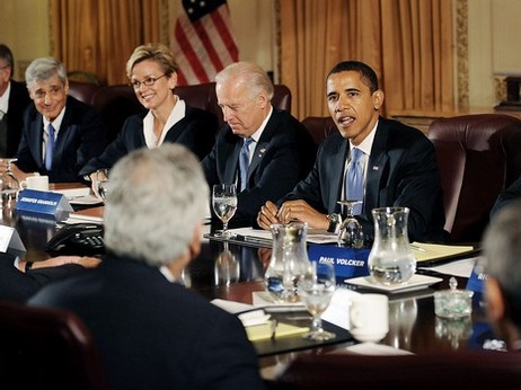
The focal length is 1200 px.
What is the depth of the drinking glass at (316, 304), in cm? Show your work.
Edges: (317, 262), (314, 340)
Real span ≈ 16.8 cm
Span in the image = √((317 - 314)² + (340 - 262)²) = 78 px
Distance from the camera = focal length × real span / span in the image = 1200 × 16.8 / 78 = 258.5 cm
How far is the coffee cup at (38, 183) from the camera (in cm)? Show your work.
Edges: (25, 182), (48, 182)
Real span ≈ 10.1 cm
Span in the image = 48 - 25 = 23 px
Distance from the camera = focal length × real span / span in the image = 1200 × 10.1 / 23 = 527.0 cm
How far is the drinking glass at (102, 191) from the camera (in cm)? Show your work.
Edges: (105, 179), (103, 203)
Real span ≈ 9.5 cm
Span in the image = √((105 - 103)² + (203 - 179)²) = 24 px
Distance from the camera = focal length × real span / span in the image = 1200 × 9.5 / 24 = 475.0 cm
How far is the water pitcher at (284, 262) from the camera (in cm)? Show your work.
Edges: (295, 222), (284, 301)
Real span ≈ 18.5 cm
Span in the image = √((295 - 284)² + (301 - 222)²) = 80 px
Distance from the camera = focal length × real span / span in the image = 1200 × 18.5 / 80 = 277.5 cm
